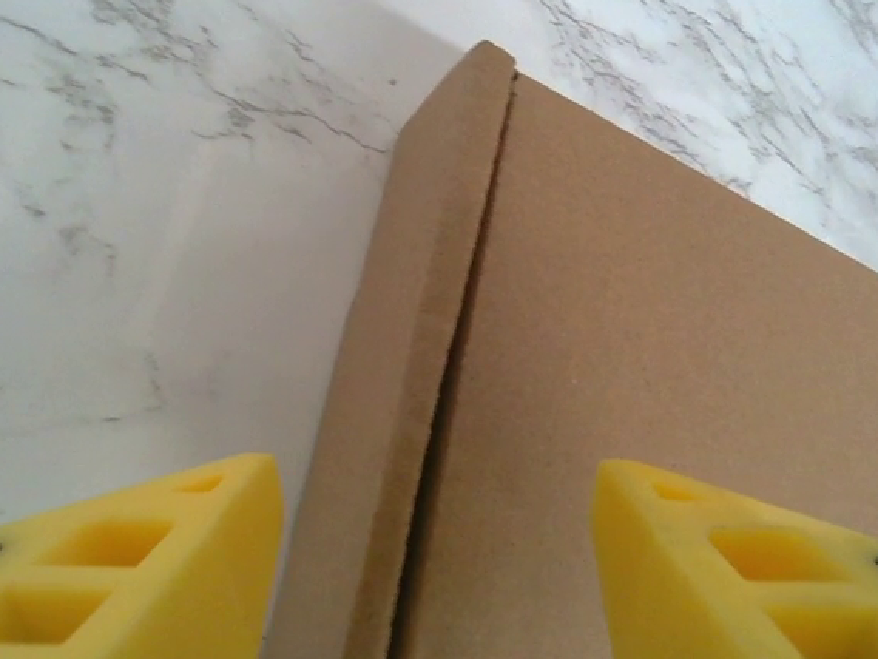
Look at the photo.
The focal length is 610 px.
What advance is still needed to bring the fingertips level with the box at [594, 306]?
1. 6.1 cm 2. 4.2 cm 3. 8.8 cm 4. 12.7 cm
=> 2. 4.2 cm
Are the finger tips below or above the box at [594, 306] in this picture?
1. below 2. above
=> 1. below
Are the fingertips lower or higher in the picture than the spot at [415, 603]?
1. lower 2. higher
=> 2. higher
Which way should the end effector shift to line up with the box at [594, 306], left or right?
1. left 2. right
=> 2. right
